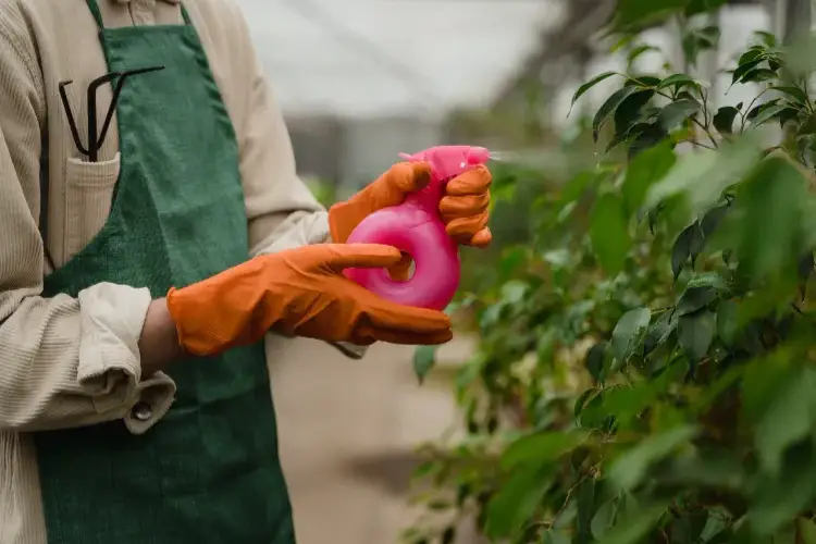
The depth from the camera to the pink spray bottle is 1.40 meters.
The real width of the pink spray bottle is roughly 0.09 meters.
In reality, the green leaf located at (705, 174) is 0.03 meters wide.
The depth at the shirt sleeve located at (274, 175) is 1.61 meters.
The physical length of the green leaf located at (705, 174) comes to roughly 0.07 meters.
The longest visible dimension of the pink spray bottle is 0.16 meters.
